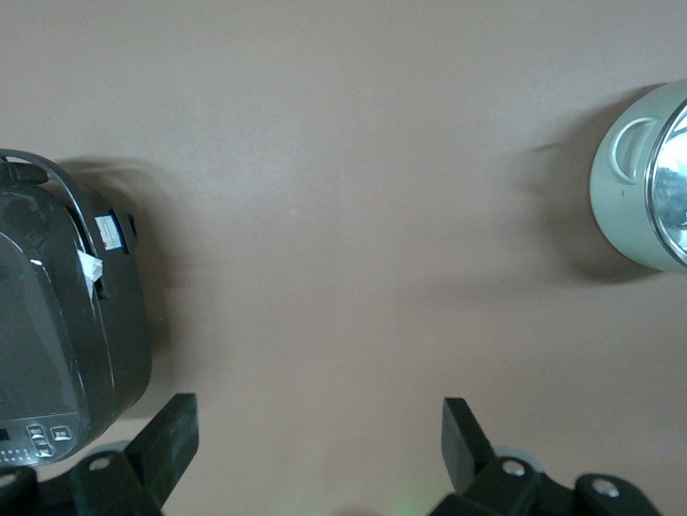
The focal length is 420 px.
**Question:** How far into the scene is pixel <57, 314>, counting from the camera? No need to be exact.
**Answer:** 46 centimeters

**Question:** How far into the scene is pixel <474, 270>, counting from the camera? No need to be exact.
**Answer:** 61 centimeters

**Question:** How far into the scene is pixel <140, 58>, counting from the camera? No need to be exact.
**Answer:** 58 centimeters

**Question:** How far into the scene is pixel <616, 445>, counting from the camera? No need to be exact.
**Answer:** 64 centimeters

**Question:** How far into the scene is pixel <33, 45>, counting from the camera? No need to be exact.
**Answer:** 59 centimeters

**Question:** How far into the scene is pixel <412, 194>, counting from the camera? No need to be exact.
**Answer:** 60 centimeters

